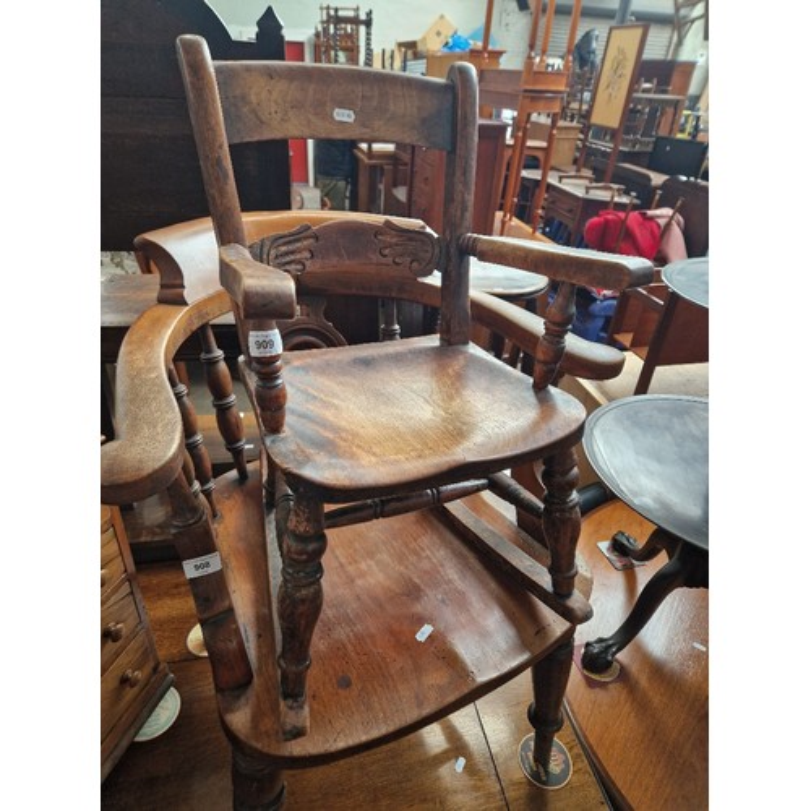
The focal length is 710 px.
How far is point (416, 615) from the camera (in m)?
0.862
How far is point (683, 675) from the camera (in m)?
1.161
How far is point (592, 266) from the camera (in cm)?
77.3
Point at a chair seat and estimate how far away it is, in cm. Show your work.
Pixel: (377, 626)
Opposite edges: (244, 633), (568, 623)
Size in pixels = √((568 − 244)² + (633 − 623)²) = 324 px
Physical size ≈ 38.0 cm
Distance from the camera = focal length × physical size ÷ size in pixels = 710 × 38.0 ÷ 324 = 83.3 cm
